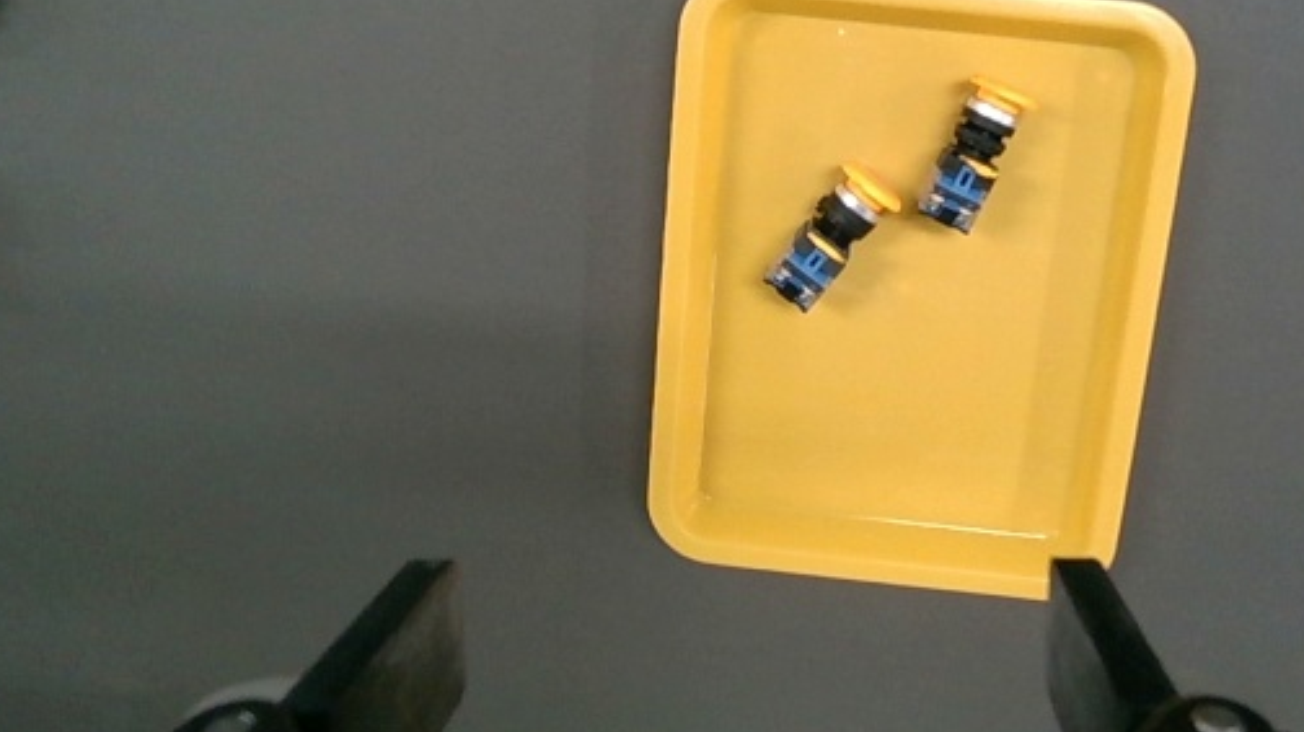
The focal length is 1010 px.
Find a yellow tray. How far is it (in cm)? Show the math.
Pixel: (930, 430)
Endpoints: (665, 257), (1154, 307)
Span in pixels = √((1154 - 665)² + (307 - 257)²) = 492 px
True span ≈ 26.3 cm
Distance from the camera = focal length · true span / span in pixels = 1010 · 26.3 / 492 = 54.0 cm
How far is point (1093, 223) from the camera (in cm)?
55.0
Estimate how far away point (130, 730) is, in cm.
64.9
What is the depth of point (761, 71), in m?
0.54
